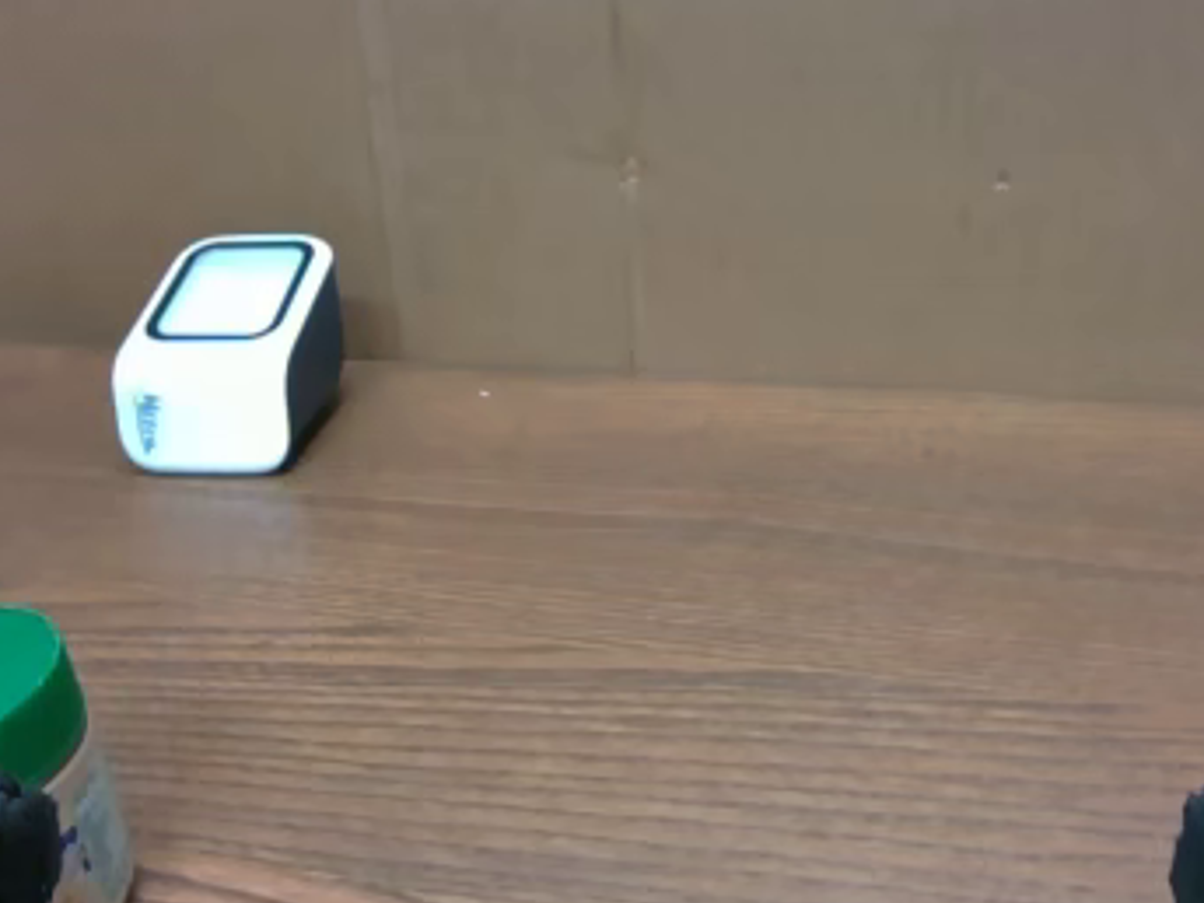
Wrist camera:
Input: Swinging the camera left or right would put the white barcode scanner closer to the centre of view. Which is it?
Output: left
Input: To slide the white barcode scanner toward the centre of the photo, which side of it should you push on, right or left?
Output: left
